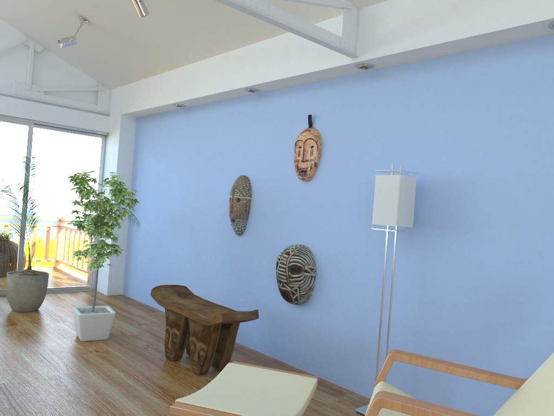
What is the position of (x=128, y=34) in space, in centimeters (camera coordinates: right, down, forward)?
(-142, -165, 459)

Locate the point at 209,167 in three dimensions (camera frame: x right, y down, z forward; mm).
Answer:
(-667, -396, 4714)

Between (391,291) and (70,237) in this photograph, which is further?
(70,237)

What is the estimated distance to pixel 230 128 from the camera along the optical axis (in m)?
4.49

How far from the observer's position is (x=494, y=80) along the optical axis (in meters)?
2.67

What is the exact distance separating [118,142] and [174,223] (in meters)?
1.46

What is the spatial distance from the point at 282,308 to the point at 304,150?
4.13ft

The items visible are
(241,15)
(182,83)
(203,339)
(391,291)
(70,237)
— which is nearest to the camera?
(391,291)

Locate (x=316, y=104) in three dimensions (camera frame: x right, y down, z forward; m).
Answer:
(0.30, -0.80, 3.68)

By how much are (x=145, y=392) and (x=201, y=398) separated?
1210mm

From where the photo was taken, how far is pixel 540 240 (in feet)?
8.03

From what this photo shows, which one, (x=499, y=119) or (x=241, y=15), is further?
(x=241, y=15)

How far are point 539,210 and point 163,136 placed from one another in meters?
4.06

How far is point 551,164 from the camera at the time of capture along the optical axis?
2434mm

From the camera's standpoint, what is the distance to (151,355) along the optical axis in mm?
3698

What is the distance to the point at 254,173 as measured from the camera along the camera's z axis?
13.8 feet

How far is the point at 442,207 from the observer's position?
2.86 meters

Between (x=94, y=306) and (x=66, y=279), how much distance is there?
2.13m

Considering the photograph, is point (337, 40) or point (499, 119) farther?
point (337, 40)

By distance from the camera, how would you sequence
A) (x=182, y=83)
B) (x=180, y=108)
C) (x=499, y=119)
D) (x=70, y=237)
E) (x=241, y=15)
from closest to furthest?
1. (x=499, y=119)
2. (x=241, y=15)
3. (x=182, y=83)
4. (x=180, y=108)
5. (x=70, y=237)

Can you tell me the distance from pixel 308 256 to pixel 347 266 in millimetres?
335

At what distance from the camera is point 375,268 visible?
3.19 m

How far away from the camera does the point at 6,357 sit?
11.2 ft
